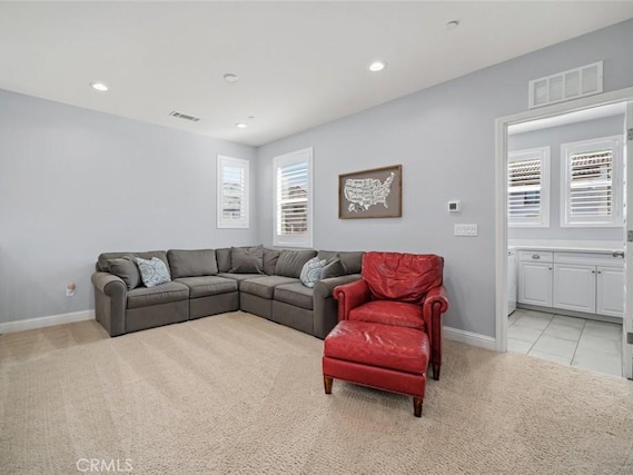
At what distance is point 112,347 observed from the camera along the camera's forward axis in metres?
3.08

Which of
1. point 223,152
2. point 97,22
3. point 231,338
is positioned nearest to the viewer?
point 97,22

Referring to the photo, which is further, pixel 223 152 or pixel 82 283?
pixel 223 152

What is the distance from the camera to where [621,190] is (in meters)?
4.18

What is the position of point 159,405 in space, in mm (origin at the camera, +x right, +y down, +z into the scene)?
(-1080, 1154, 2082)

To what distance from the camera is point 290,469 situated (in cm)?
153

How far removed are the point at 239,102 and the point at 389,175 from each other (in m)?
2.12

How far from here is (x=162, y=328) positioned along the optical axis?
3669 mm

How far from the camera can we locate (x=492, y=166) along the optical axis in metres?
3.09

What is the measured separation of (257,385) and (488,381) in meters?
1.83

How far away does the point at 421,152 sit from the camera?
11.9ft

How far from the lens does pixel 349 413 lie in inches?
79.2

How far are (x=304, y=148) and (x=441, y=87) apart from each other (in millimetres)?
2256

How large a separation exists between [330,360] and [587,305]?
12.9 feet

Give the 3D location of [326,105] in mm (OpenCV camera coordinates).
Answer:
(128, -1734, 4007)

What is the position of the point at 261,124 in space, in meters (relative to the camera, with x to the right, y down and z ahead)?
(-0.84, -1.74, 4.66)

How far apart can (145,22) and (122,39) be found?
36cm

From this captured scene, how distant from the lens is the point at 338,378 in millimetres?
2190

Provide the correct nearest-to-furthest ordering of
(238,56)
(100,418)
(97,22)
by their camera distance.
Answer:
(100,418) → (97,22) → (238,56)

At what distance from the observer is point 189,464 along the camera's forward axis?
1561 mm

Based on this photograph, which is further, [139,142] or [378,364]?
[139,142]

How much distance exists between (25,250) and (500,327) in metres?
5.38
